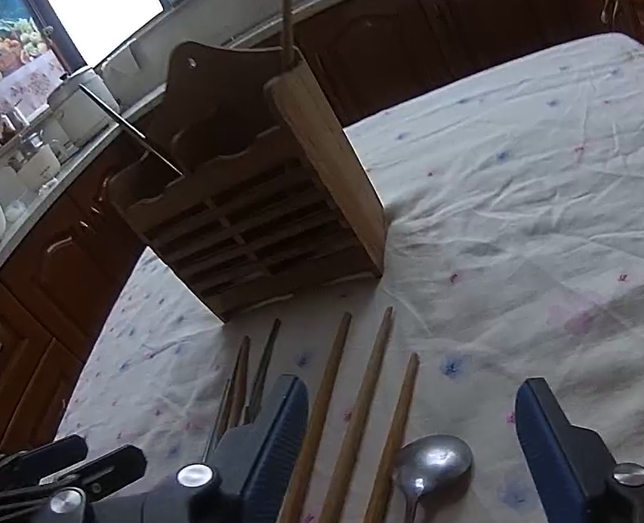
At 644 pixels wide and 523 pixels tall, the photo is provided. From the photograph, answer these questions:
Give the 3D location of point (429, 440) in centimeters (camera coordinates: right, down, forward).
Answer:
(4.6, 8.0, 19.2)

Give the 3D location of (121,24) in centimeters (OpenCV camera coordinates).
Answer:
(-105.1, -115.5, 195.7)

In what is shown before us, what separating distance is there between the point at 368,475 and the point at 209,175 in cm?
18.6

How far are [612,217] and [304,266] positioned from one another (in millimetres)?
194

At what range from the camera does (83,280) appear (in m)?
1.235

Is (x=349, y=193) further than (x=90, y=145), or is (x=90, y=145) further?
(x=90, y=145)

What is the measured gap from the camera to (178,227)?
30.1 centimetres

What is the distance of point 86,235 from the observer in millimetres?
1282

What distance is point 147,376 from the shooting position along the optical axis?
0.363 metres

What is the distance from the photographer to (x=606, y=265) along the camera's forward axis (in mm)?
203

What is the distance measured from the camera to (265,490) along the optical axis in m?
0.086

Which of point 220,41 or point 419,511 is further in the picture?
point 220,41

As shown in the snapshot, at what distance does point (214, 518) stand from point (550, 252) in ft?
0.719

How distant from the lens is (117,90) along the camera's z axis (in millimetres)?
1987

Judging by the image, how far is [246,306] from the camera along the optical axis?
346 millimetres

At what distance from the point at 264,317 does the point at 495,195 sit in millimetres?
182

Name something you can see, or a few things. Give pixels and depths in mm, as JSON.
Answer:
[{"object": "spoon", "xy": [424, 476], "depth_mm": 177}]

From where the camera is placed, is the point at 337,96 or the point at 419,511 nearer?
the point at 419,511
